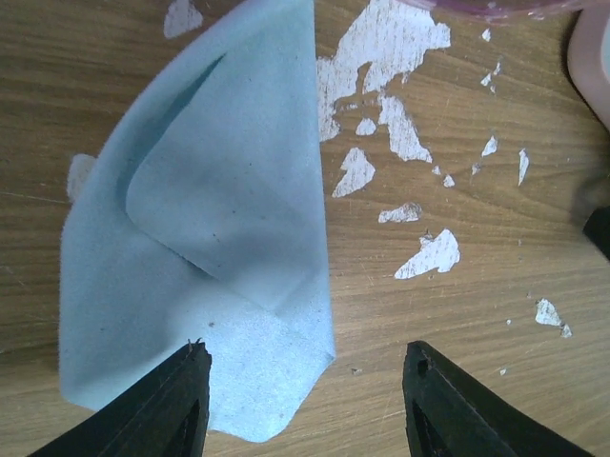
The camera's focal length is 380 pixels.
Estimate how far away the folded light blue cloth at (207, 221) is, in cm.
10.6
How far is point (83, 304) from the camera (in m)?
0.09
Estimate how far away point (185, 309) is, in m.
0.11
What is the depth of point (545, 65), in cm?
15.6
